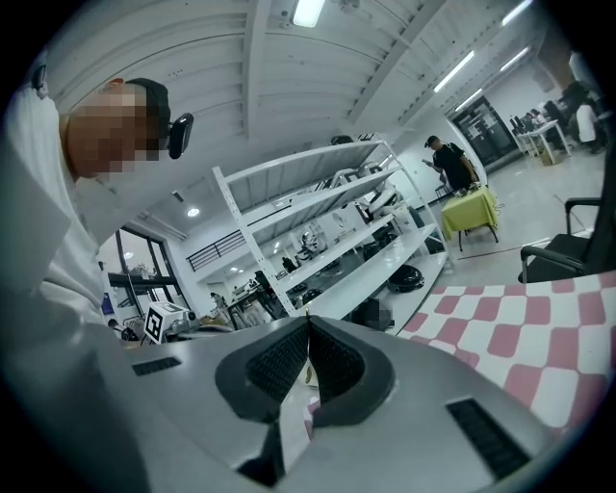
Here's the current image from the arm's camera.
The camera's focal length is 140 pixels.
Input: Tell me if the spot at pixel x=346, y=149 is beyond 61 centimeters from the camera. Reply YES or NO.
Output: YES
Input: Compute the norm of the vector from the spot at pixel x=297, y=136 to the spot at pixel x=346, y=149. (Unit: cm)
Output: 95.1 centimeters
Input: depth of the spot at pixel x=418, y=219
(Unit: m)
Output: 2.143 meters
